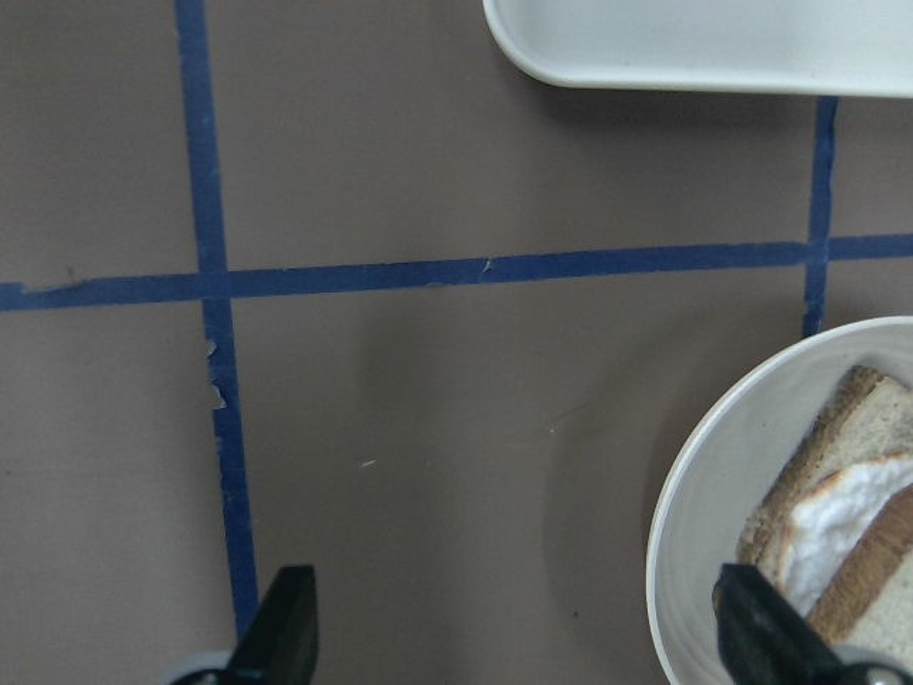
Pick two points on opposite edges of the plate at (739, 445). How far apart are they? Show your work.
Actual size ≈ 14.6 cm
Edges: (656, 647), (854, 323)
Apparent size = √((854 − 656)² + (647 − 323)²) = 380 px
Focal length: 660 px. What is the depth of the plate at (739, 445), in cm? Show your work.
Depth = focal length × actual size / apparent size = 660 × 14.6 / 380 = 25.4 cm
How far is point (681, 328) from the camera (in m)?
0.27
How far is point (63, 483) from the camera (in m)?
0.24
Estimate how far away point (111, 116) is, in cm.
22.4
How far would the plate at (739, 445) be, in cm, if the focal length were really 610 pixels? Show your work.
Depth = focal length × actual size / apparent size = 610 × 14.6 / 380 = 23.4 cm
